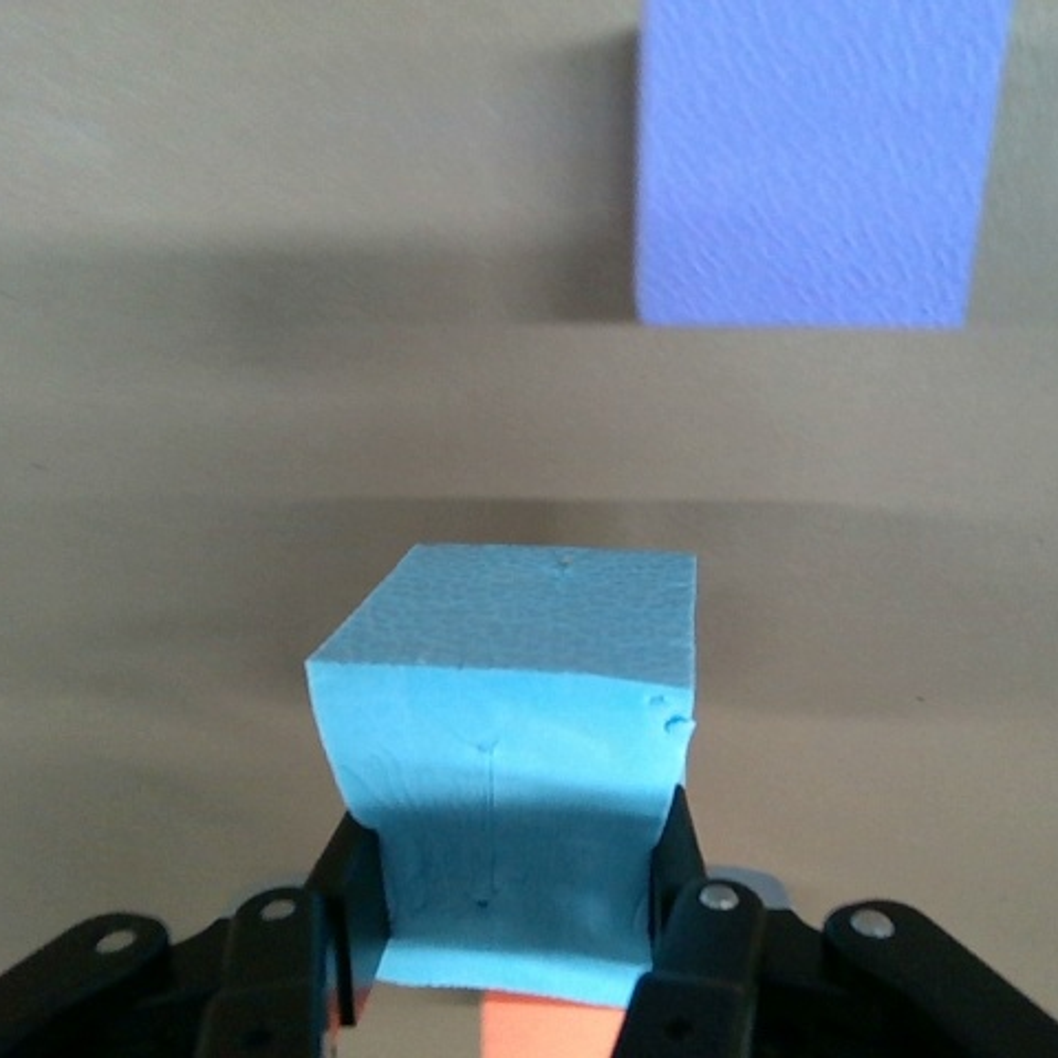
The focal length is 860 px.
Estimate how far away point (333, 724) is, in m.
0.133
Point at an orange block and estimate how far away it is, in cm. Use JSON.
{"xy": [521, 1026], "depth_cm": 24.8}
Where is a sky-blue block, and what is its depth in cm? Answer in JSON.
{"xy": [501, 695], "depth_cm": 12.7}
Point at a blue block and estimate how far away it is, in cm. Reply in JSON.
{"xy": [821, 131], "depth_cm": 14.0}
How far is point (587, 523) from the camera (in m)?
0.227
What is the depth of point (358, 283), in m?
0.207
